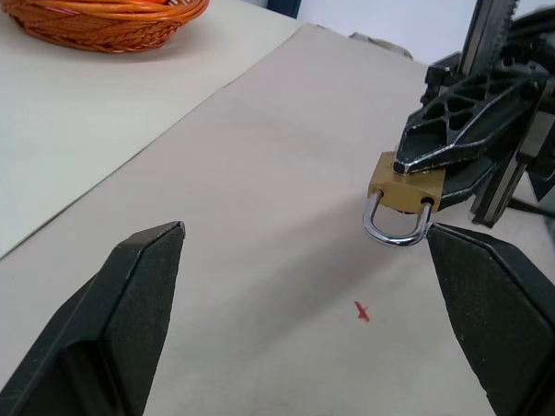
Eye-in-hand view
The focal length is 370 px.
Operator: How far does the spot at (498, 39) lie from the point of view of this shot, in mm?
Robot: 140mm
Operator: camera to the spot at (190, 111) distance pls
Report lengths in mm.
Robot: 348mm
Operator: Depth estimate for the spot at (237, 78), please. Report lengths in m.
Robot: 0.421m
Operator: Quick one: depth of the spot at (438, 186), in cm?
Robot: 11.6cm
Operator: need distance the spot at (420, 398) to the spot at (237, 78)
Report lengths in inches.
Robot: 14.3in
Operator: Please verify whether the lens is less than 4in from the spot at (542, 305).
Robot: yes
